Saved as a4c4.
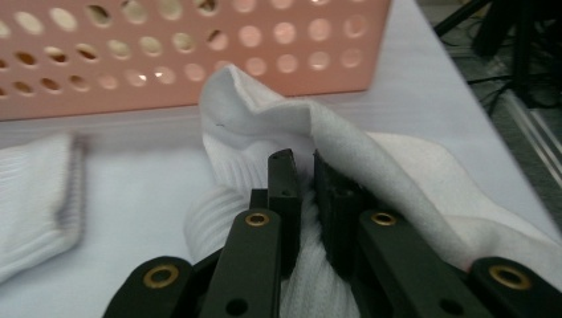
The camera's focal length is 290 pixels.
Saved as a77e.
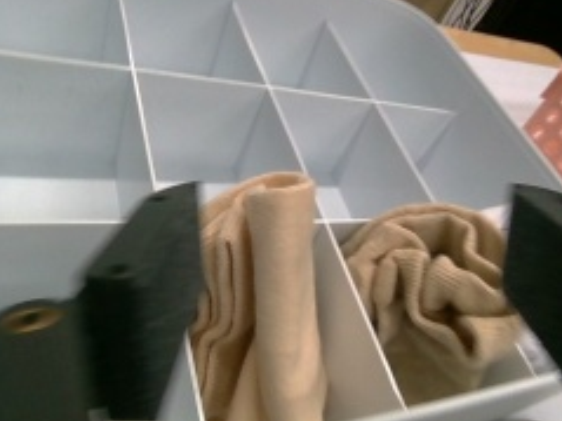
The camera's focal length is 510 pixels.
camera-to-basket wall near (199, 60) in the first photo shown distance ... 5.2 inches
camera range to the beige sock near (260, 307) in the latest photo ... 6.1 inches
